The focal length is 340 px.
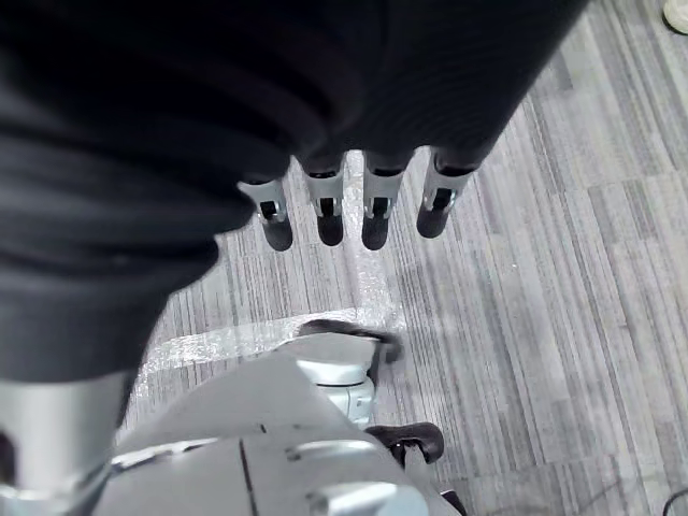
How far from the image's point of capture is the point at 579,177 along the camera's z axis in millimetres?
585

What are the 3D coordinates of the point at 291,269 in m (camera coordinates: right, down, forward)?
(-0.065, -0.009, 0.602)

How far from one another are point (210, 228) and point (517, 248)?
2.043 ft

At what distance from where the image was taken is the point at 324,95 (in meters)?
0.062

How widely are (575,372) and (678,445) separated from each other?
21.5 cm

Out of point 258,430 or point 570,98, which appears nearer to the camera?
point 258,430

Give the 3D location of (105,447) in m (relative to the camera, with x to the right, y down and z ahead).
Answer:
(-0.055, 0.043, 0.085)

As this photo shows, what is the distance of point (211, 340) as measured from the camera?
1.996 ft

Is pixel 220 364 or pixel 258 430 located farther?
pixel 220 364

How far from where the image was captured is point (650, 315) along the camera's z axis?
22.44 inches

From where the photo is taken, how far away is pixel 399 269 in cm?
59.0

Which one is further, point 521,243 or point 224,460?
point 521,243

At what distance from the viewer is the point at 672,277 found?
571mm

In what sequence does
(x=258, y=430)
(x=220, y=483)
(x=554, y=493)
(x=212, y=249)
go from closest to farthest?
(x=212, y=249) → (x=220, y=483) → (x=258, y=430) → (x=554, y=493)

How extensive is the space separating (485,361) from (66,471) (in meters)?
0.605

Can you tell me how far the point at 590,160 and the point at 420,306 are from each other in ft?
1.253

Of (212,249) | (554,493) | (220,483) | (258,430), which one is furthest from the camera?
(554,493)

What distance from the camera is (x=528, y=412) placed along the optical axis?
574 mm

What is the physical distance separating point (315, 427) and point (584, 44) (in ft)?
2.561

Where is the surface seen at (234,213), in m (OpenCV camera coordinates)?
(-0.018, -0.012, 0.066)

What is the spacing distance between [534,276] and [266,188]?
0.559 metres

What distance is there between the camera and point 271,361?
0.277 metres

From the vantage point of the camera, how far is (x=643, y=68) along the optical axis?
588 millimetres
